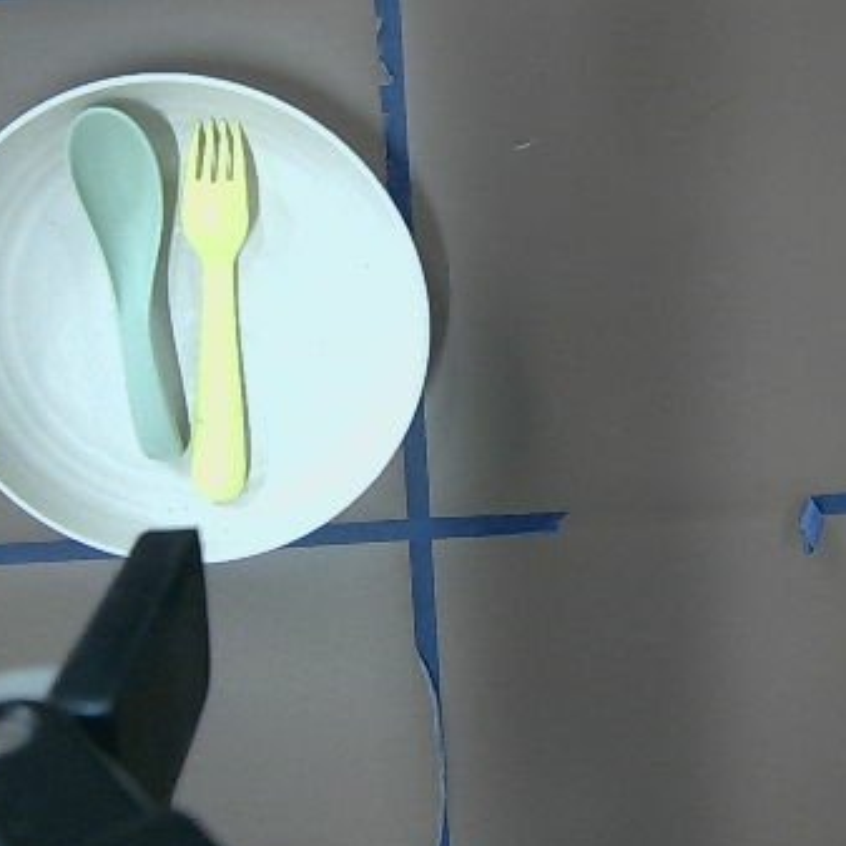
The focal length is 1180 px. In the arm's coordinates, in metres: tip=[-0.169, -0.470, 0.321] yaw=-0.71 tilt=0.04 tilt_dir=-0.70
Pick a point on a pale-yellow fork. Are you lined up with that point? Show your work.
Pale-yellow fork: pixel (222, 317)
Where the gripper would land: (487, 203)
Gap right in the image ≈ -0.109 m
Gap up in the image ≈ -0.042 m
Image right, in the arm's axes = (cos(yaw), sin(yaw)) = (cos(-0.71), sin(-0.71)) = (0.758, -0.652)
Image up, in the arm's axes = (-sin(yaw), cos(yaw)) = (0.652, 0.758)
Move = gap right × image right + gap up × image up = -0.109 × (0.758, -0.652) + (-0.042) × (0.652, 0.758) = (-0.110, 0.039) m
Target = tip + move = (-0.169, -0.470) + (-0.110, 0.039) = (-0.279, -0.431) m
Distance to move = √((-0.110)² + 0.039²) = 0.117 m
Lined up (within 0.02 m)? 0.117 ≥ 0.02, so no
